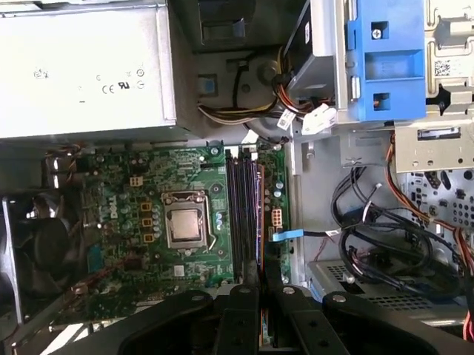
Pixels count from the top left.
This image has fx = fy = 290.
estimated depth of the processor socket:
33.6 cm
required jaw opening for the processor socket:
4.8 cm
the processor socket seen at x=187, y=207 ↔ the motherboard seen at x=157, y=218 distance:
3.8 cm
